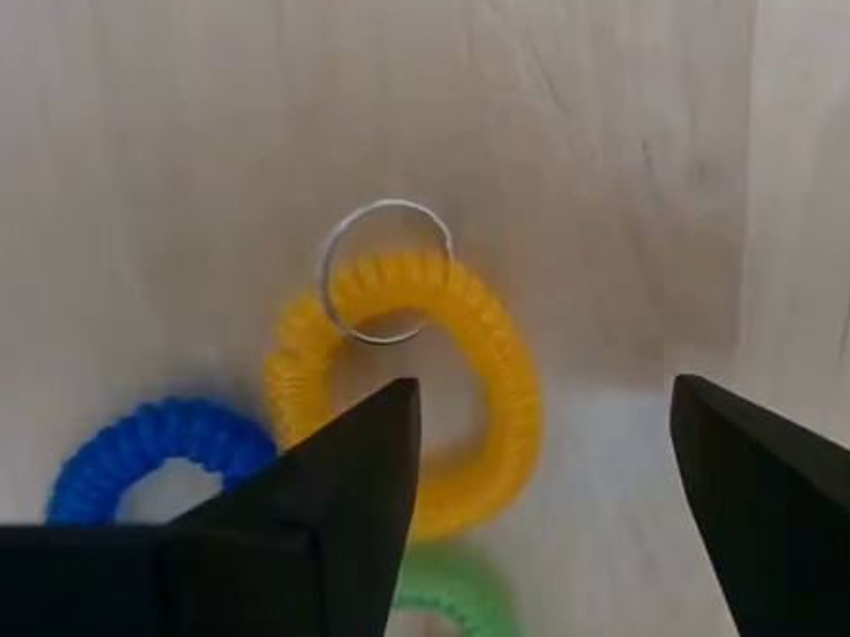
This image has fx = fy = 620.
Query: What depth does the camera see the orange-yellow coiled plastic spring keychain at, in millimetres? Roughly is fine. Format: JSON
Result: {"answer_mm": 103}
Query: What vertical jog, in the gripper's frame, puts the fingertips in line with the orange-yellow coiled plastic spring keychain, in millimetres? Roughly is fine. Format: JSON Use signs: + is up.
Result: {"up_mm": 22}
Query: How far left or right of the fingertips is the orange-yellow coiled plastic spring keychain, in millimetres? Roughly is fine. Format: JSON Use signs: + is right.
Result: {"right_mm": -20}
